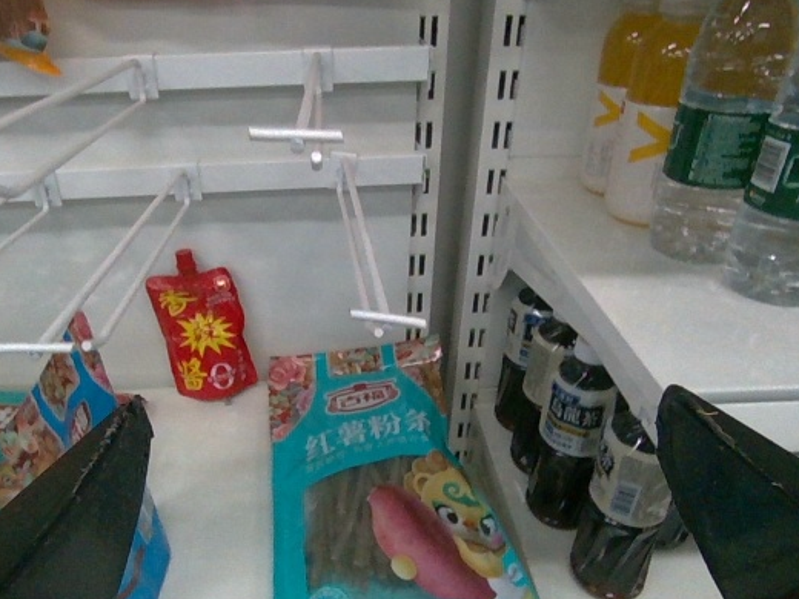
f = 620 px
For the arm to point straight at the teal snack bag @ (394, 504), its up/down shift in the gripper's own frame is 34 centimetres down.
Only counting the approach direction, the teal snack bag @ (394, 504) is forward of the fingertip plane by 27 centimetres.
